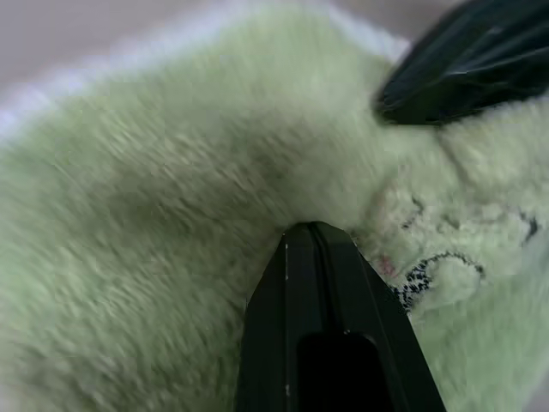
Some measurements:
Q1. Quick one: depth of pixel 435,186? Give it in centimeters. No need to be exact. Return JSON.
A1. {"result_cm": 10}

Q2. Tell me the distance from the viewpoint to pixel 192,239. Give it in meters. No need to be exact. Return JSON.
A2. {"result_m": 0.08}

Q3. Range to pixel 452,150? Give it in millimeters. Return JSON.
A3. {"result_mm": 101}

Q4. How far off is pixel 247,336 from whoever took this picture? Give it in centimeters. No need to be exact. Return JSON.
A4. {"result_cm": 6}

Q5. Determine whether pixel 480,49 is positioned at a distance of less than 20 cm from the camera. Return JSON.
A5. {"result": true}

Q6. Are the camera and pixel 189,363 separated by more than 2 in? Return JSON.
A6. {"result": true}

